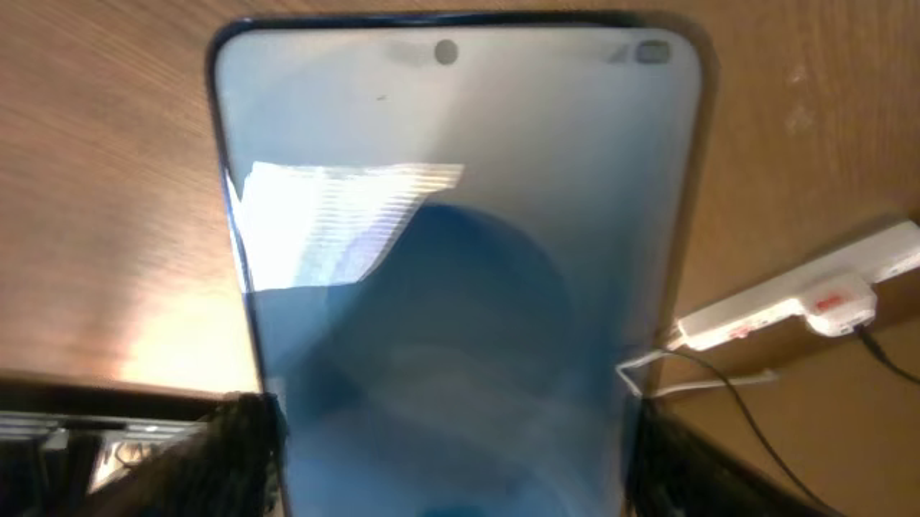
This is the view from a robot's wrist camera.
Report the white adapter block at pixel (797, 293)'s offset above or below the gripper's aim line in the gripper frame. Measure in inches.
5.5 in down.

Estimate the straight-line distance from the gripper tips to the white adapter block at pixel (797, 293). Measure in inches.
17.4 in.

